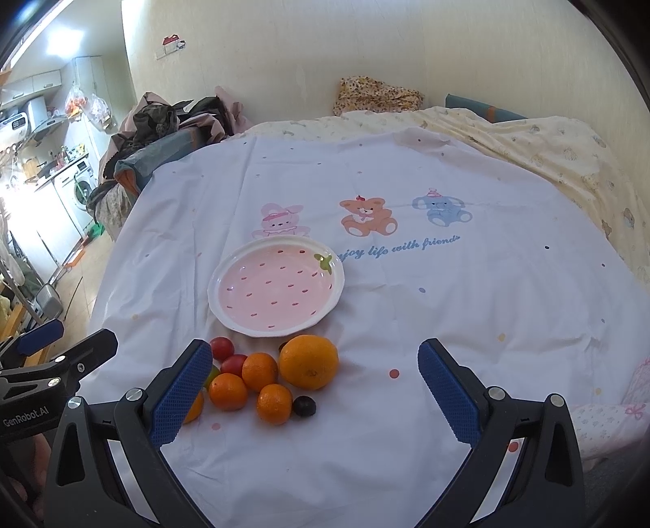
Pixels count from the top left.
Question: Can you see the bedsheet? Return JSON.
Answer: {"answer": true}

